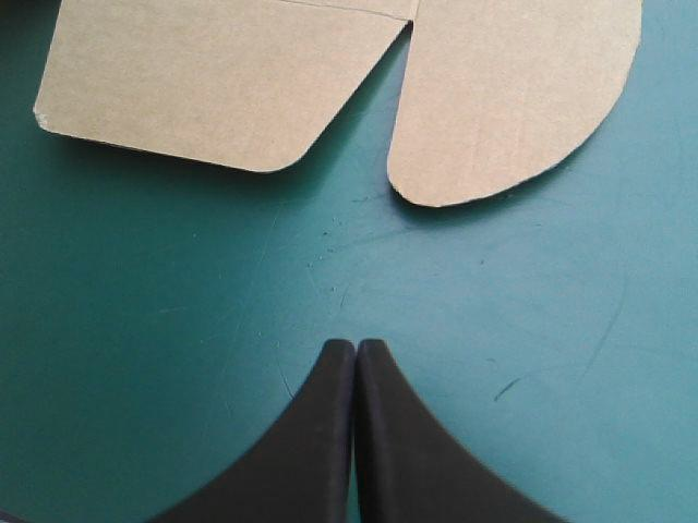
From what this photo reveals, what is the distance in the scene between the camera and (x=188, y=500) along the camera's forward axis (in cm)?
6.2

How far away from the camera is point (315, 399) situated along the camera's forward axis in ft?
0.298

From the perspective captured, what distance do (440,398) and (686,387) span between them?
0.256 feet

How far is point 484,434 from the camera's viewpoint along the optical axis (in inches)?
7.10

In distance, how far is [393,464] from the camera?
0.072m

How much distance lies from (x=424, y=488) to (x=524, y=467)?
128mm

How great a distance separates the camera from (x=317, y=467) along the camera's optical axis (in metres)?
0.071

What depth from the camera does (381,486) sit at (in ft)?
0.221

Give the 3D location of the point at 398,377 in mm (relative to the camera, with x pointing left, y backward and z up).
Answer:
(-9, -99, -26)

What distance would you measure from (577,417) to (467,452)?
120 mm

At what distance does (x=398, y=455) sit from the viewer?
0.074 meters

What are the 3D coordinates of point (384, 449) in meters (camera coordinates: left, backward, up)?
(-0.005, -0.077, -0.030)

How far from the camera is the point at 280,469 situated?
0.070 meters

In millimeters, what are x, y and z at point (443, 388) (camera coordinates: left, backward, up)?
(-33, -186, -53)

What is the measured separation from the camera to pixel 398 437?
3.14 inches
